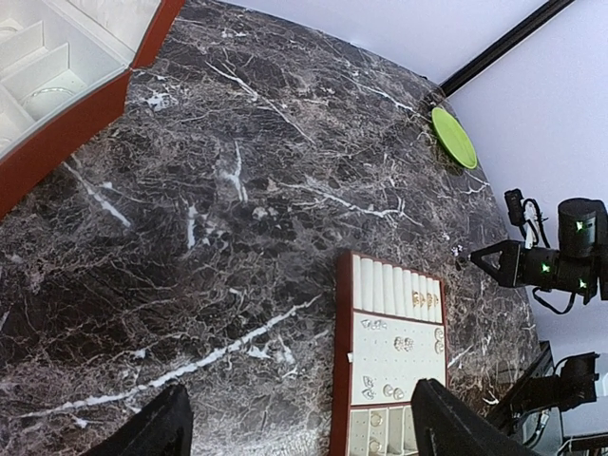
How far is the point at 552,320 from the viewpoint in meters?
0.583

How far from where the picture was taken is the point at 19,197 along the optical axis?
0.192 meters

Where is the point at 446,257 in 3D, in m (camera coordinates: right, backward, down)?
(0.223, -0.451, 0.043)

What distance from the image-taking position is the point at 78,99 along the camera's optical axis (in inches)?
7.62

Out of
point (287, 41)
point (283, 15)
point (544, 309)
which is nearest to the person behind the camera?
point (287, 41)

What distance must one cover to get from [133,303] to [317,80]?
1.294ft

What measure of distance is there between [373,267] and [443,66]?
0.689 m

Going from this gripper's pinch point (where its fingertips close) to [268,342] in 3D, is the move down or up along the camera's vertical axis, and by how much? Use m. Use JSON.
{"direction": "down", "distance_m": 0.042}

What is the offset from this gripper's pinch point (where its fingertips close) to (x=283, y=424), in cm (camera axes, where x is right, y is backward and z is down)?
(-1.3, -14.9, 11.0)

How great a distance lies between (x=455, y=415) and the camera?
0.216 feet

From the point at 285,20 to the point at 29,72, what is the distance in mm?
427

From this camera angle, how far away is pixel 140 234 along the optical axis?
24.3 centimetres

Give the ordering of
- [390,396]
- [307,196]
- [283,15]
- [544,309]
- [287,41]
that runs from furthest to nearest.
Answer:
[544,309] > [283,15] > [287,41] > [307,196] > [390,396]

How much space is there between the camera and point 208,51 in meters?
0.361

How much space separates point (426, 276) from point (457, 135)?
0.423 m

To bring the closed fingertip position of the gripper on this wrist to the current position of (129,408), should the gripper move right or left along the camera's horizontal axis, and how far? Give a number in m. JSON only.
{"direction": "left", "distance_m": 0.122}

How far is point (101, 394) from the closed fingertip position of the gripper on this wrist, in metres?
0.178

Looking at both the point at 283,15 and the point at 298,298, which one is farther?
the point at 283,15

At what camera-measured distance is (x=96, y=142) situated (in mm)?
248

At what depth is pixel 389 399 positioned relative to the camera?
0.906ft

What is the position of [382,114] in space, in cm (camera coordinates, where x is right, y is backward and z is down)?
(14.5, -51.2, -19.2)

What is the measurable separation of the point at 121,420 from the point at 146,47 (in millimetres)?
287

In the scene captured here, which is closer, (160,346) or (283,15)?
(160,346)

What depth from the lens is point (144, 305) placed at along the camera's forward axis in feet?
0.738

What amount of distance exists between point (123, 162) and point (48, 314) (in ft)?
0.469

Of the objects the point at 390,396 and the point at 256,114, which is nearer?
the point at 390,396

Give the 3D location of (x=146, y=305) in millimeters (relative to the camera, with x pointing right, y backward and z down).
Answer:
(-113, -226, 58)
